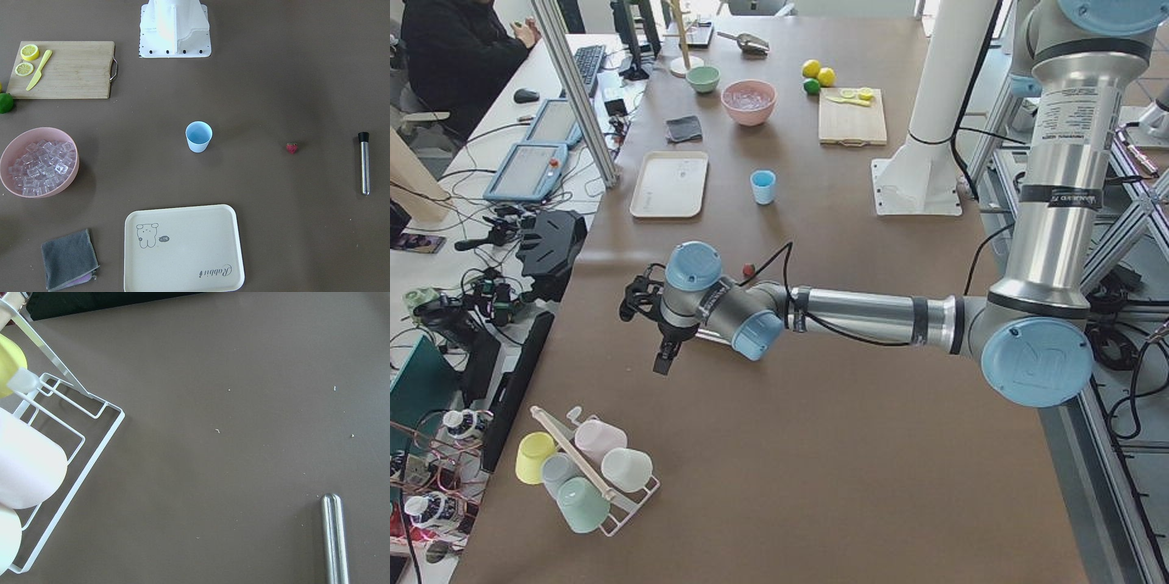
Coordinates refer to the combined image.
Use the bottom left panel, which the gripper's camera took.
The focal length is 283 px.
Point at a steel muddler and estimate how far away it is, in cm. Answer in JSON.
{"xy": [334, 535], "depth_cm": 32.7}
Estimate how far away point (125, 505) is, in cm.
35.1
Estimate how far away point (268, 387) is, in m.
0.397
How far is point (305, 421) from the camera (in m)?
0.381
